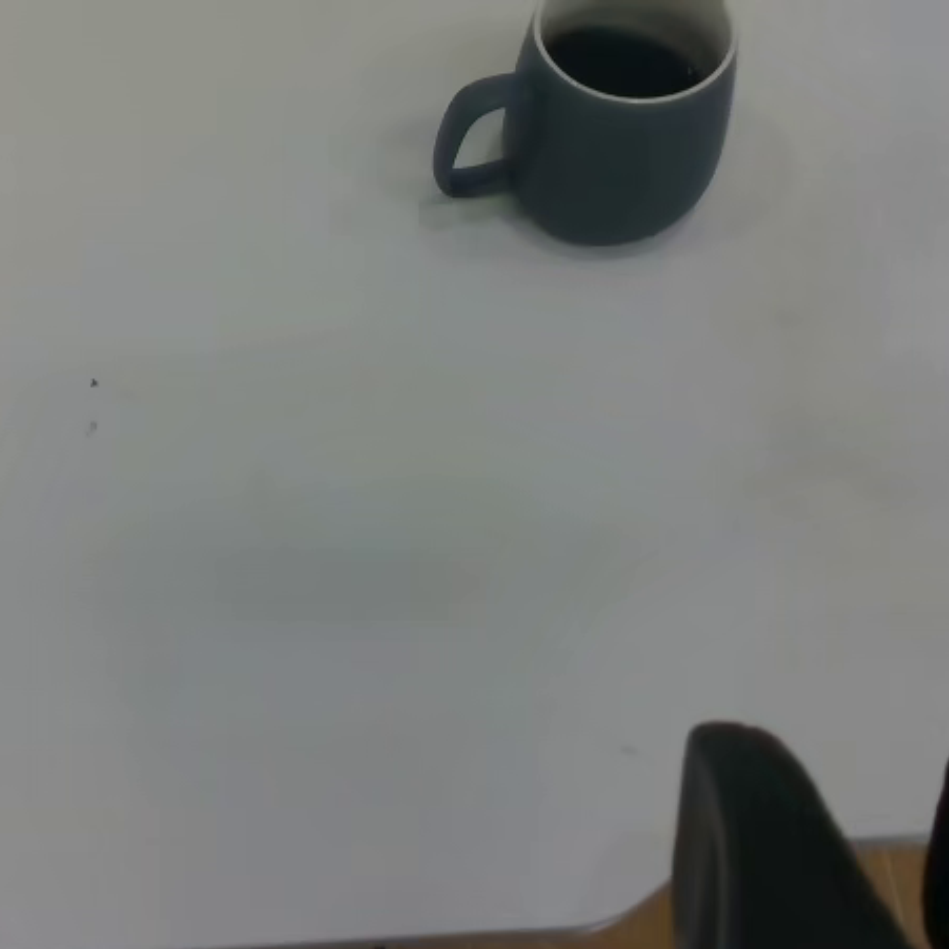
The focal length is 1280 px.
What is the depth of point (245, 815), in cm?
46.3
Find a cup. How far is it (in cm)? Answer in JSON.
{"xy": [628, 127], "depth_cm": 50.7}
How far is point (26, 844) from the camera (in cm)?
46.1
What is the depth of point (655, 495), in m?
0.514
